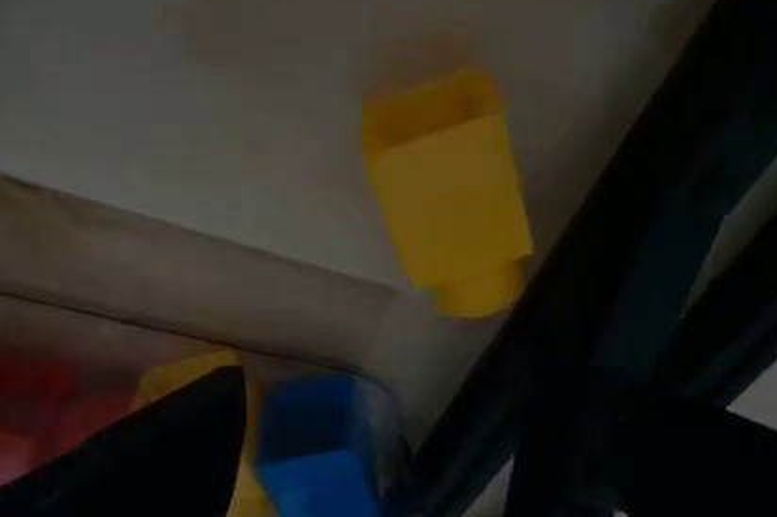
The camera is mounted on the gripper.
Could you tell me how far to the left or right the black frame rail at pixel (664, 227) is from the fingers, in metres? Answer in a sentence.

The lateral move that lines the hand up with the black frame rail at pixel (664, 227) is 0.060 m right.

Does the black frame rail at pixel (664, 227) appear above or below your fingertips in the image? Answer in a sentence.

The black frame rail at pixel (664, 227) appears above the fingertips in the image.

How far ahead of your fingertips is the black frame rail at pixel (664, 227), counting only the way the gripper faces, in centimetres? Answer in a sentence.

The approach depth from the fingertips to the black frame rail at pixel (664, 227) is about 4.6 cm.

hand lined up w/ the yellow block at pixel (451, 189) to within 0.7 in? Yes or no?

no

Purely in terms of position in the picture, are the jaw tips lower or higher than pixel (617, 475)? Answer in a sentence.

In the picture, the jaw tips appear higher than pixel (617, 475).

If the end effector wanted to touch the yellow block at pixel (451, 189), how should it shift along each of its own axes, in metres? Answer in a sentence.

Using the gripper's own axes, the move from the fingertips to the yellow block at pixel (451, 189) is 0.008 m right, 0.028 m up and 0.036 m forward.

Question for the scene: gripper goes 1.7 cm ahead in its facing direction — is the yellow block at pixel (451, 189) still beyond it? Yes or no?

yes

